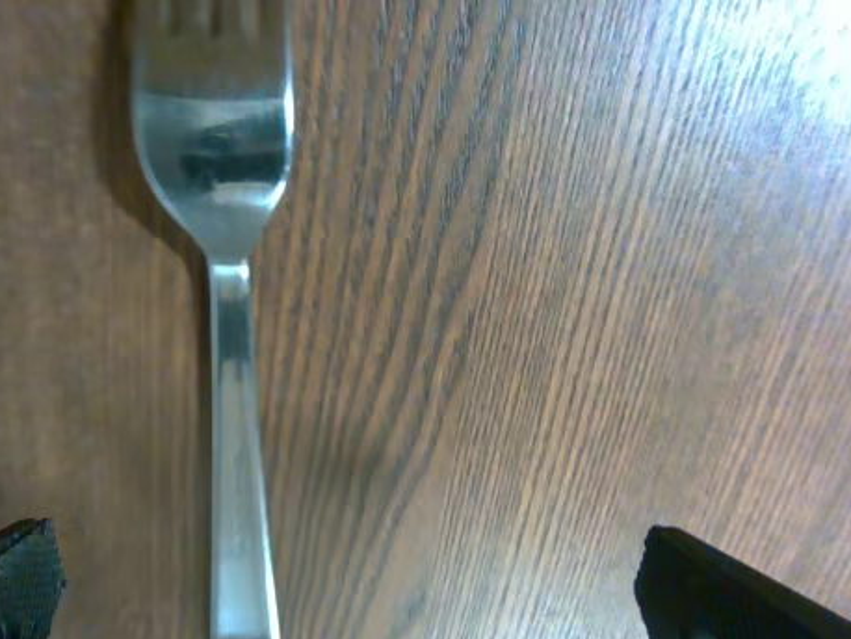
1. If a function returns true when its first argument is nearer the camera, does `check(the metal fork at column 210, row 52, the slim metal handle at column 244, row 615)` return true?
yes
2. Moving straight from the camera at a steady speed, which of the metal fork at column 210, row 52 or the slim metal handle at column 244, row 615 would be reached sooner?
the metal fork
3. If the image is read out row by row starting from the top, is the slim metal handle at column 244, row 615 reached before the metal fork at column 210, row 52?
no
